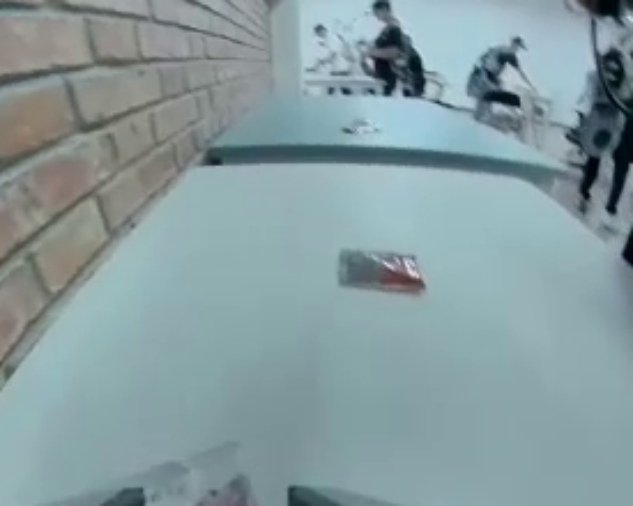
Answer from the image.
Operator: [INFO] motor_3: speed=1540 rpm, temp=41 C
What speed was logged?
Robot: 1540 rpm
Operator: the point at <383, 274> or pixel <84, 454> nearer to camera
Robot: Pixel <84, 454>
Operator: Camera-to-pixel <240, 332> range, in centimeters?
Robot: 22.9cm
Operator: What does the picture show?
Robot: A wrist or gripper camera looks along pale tables next to a brick wall, with a small shiny item on the nearest one and several people further back.
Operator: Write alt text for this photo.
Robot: A small shiny grey and red packet lies on a white table beside a brick wall, with people in the background.
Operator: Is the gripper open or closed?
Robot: It looks open.
Operator: What is the distance between the camera and pixel <281, 267>, in centimeters?
Robot: 30.8cm
